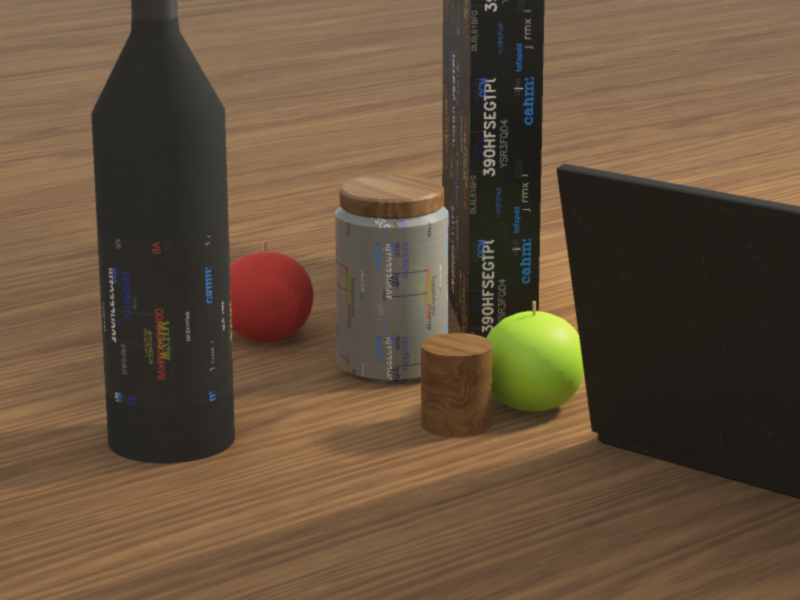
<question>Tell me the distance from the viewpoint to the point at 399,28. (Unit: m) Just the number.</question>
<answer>2.97</answer>
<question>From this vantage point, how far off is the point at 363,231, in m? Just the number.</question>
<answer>1.45</answer>
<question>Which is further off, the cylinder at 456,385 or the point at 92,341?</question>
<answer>point at 92,341</answer>
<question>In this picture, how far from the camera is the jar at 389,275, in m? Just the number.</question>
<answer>1.46</answer>
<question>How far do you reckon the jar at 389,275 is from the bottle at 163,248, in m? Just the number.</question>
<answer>0.22</answer>
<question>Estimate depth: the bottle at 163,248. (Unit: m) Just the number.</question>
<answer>1.30</answer>
